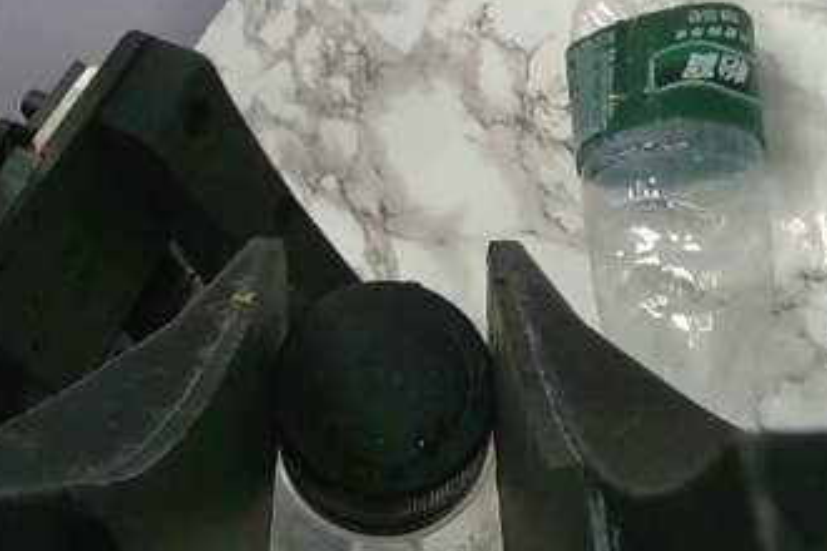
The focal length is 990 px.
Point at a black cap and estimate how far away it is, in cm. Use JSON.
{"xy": [382, 366], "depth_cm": 12.4}
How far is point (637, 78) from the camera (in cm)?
37.3
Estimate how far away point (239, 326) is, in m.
0.108
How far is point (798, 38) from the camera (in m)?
0.397
